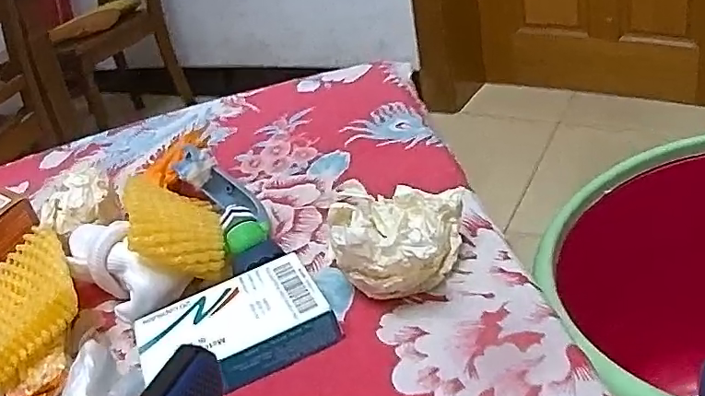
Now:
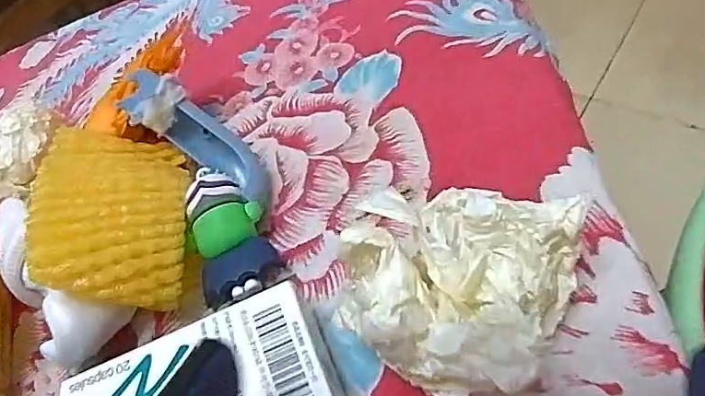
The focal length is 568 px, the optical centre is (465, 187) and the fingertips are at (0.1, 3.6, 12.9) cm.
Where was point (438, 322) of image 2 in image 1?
[384, 241]
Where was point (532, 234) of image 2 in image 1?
[432, 207]
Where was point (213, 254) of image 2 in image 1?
[240, 250]
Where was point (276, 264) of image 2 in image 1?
[282, 252]
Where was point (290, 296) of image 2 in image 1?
[295, 258]
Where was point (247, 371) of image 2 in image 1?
[271, 293]
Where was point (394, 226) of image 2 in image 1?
[357, 202]
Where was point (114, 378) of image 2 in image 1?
[178, 312]
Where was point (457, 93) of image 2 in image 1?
[388, 169]
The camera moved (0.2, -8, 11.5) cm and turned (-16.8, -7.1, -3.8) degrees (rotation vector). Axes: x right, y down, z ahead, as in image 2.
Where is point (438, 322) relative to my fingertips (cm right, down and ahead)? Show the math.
Same point in image 1: (384, 241)
Lens distortion: small
Without the rotation = (384, 241) rotated by (16.8, 7.1, 3.8) degrees = (457, 70)
Disparity in y = 70 − 322 = -252 px
Pixels from centre = 70 − 187 = -117 px
Depth = (focal length × move down − pixels from centre × move ahead) ÷ disparity = (568 × (-8) − (-117) × 11.5) ÷ (-252) = (-4544 − (-1345.5)) ÷ (-252) = -3198.5 ÷ (-252) = 12.7 cm
Right of the camera = (x − centre x) × depth ÷ focal length = (438 − 465) × 12.7 ÷ 568 = -0.6 cm
Down from the camera = (y − centre y) × depth ÷ focal length = (322 − 187) × 12.7 ÷ 568 = 3.0 cm
From the fingertips = (right, down, depth) − fingertips = (-0.6, 3.0, 12.7) − (0.1, 3.6, 12.9) = (-0.7, -0.6, -0.2) cm
Is that point where the fingertips would close? yes
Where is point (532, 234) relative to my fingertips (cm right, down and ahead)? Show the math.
Same point in image 1: (432, 207)
Lens distortion: small
Without the rotation = (432, 207) rotated by (16.8, 7.1, 3.8) degrees = (507, 37)
Disparity in y = 37 − 234 = -197 px
Pixels from centre = 37 − 187 = -150 px
Depth = (focal length × move down − pixels from centre × move ahead) ÷ disparity = (568 × (-8) − (-150) × 11.5) ÷ (-197) = (-4544 − (-1725)) ÷ (-197) = -2819 ÷ (-197) = 14.3 cm
Right of the camera = (x − centre x) × depth ÷ focal length = (532 − 465) × 14.3 ÷ 568 = 1.7 cm
Down from the camera = (y − centre y) × depth ÷ focal length = (234 − 187) × 14.3 ÷ 568 = 1.2 cm
From the fingertips = (right, down, depth) − fingertips = (1.7, 1.2, 14.3) − (0.1, 3.6, 12.9) = (1.6, -2.4, 1.4) cm
Is that point where the fingertips would close? no
